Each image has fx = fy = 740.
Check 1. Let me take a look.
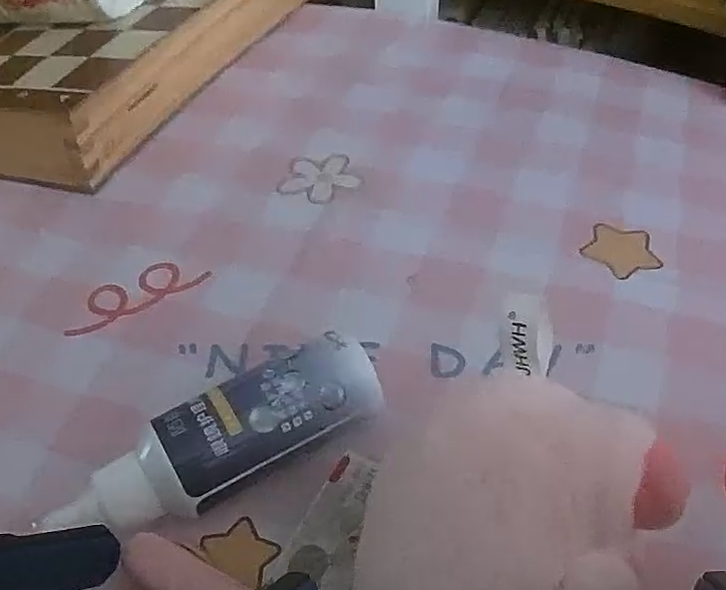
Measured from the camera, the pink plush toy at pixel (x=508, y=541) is 147 mm away.
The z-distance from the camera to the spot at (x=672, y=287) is 290 mm.
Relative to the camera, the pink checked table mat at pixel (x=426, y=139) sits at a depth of 367 mm.
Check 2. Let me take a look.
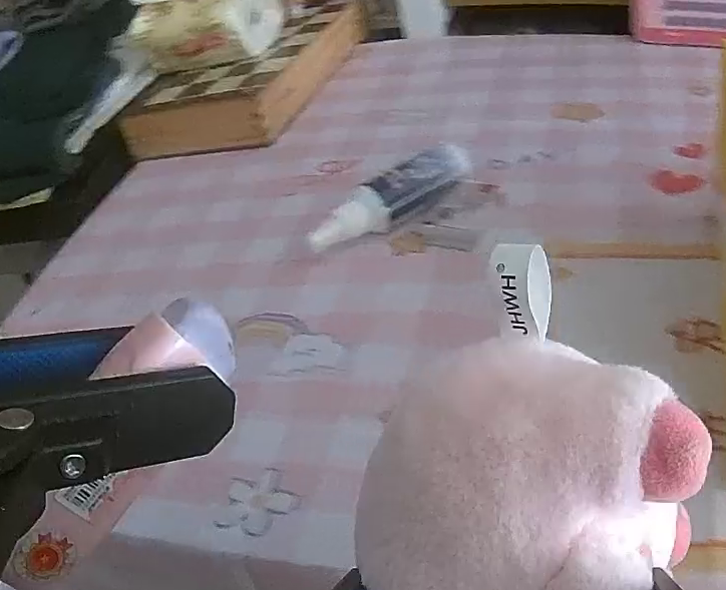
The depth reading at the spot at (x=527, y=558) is 115 mm.
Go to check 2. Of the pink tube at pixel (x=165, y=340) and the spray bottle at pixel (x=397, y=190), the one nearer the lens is the pink tube.
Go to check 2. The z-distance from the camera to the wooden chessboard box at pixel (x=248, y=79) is 621 mm.
